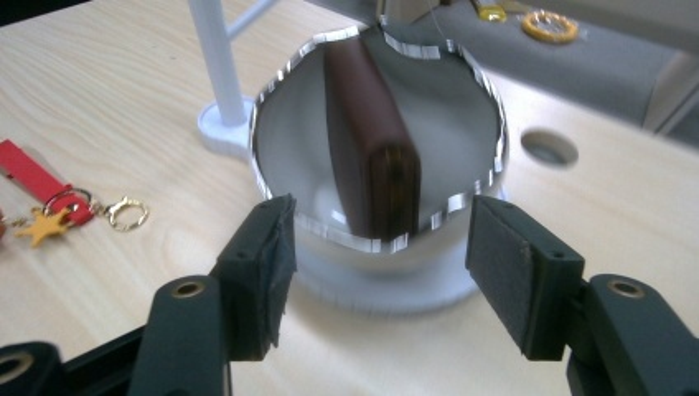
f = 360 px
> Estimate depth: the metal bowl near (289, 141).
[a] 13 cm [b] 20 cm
b
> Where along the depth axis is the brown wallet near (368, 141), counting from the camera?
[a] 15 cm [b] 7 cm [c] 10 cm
a
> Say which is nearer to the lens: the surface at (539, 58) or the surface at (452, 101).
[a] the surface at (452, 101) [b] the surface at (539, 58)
a
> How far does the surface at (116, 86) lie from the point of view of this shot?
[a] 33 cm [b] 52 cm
a
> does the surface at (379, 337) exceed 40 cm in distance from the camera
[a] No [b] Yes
a
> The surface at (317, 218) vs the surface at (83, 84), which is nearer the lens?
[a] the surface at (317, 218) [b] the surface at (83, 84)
a
